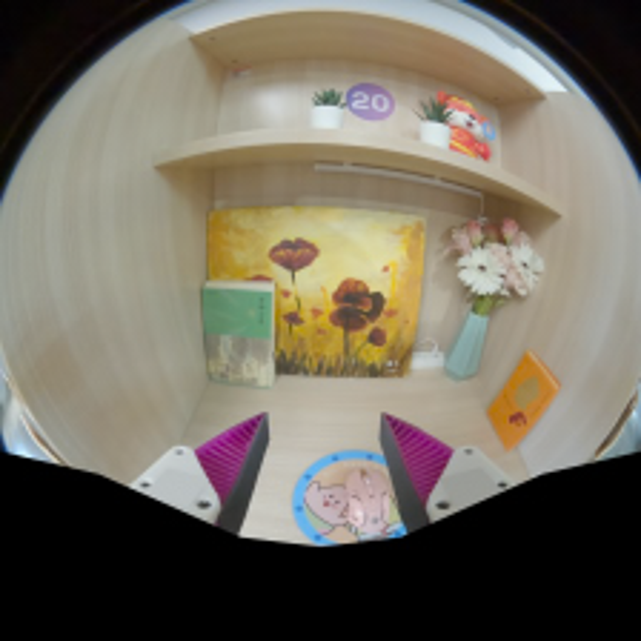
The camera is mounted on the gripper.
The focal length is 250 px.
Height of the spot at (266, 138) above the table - 506 mm
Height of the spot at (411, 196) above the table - 438 mm
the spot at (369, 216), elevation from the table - 381 mm
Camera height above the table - 428 mm
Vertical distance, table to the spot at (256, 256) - 286 mm
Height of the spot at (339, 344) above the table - 94 mm
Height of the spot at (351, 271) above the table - 260 mm
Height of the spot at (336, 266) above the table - 269 mm
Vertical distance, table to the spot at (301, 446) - 0 mm
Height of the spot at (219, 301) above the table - 201 mm
